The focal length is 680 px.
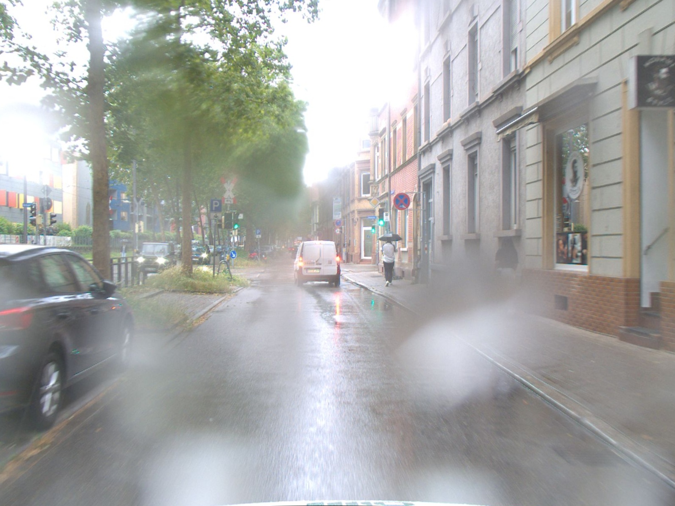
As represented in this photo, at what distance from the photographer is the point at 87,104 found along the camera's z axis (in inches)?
522

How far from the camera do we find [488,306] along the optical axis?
13.9m

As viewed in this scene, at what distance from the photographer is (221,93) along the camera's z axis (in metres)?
21.2

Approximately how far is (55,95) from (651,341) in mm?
11063

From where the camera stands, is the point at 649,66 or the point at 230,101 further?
the point at 230,101

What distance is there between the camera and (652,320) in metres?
9.54

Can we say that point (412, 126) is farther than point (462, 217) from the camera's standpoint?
Yes

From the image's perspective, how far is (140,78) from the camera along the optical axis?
12.8 metres

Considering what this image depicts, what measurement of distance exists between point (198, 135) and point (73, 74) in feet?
36.9

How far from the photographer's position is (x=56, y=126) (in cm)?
1383

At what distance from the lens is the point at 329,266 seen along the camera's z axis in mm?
27173

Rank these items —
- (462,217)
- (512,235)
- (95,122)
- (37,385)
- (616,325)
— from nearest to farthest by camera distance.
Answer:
(37,385), (616,325), (95,122), (512,235), (462,217)

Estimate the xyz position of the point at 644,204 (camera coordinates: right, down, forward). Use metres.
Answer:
(4.39, -0.66, 9.81)

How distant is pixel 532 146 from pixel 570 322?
381 cm

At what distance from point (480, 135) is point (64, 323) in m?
14.0

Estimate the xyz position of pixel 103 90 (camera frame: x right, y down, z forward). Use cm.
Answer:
(-409, -270, 1182)

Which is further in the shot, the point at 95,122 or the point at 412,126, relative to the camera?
the point at 412,126

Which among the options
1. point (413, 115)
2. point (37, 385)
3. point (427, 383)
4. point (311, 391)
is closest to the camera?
point (37, 385)

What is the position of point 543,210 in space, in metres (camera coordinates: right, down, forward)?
(4.00, -0.79, 13.30)

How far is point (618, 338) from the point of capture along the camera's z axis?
32.3 ft

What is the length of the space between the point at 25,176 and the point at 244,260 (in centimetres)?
2752

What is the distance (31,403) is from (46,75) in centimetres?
902

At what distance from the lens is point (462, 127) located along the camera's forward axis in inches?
773
